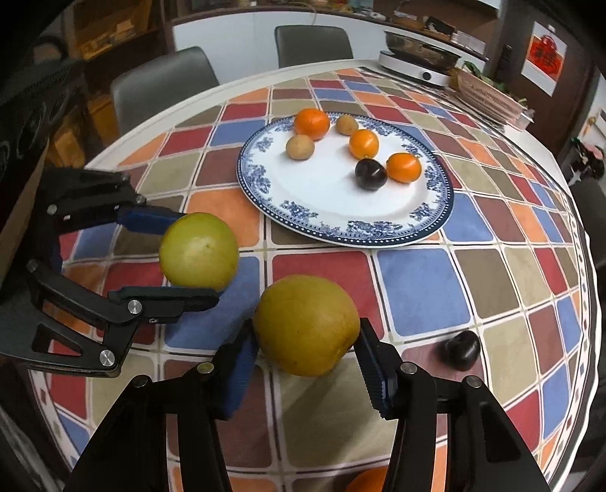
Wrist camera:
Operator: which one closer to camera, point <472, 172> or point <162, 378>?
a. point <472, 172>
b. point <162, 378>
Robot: b
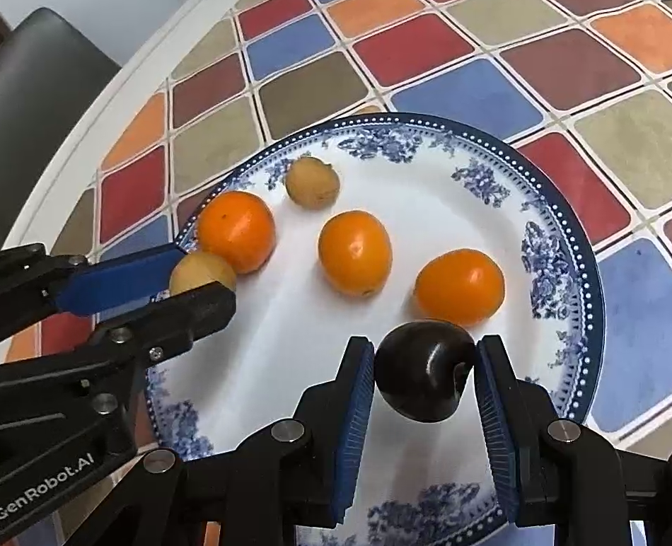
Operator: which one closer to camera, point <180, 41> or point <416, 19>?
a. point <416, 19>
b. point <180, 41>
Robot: a
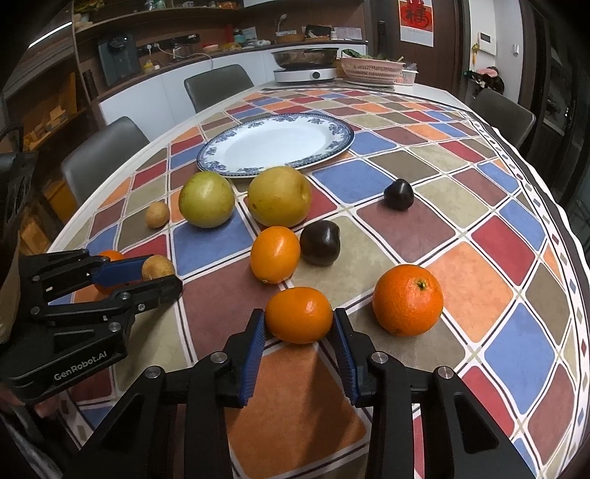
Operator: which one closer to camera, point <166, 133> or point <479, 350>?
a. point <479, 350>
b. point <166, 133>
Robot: a
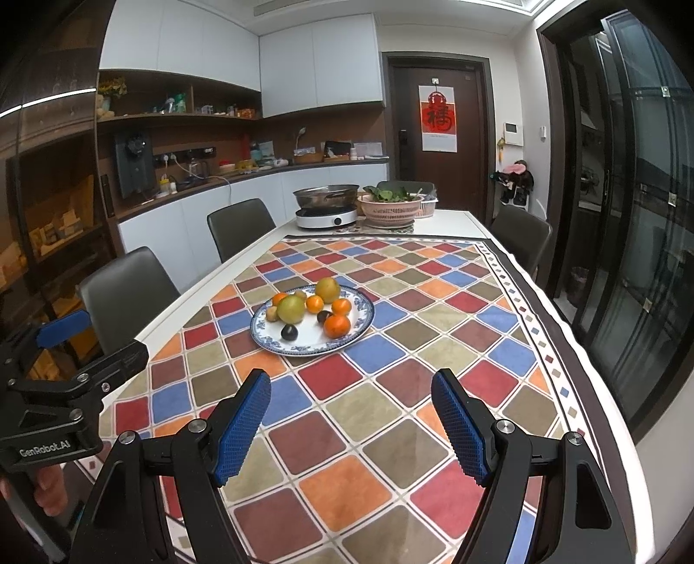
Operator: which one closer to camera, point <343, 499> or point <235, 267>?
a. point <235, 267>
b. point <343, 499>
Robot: b
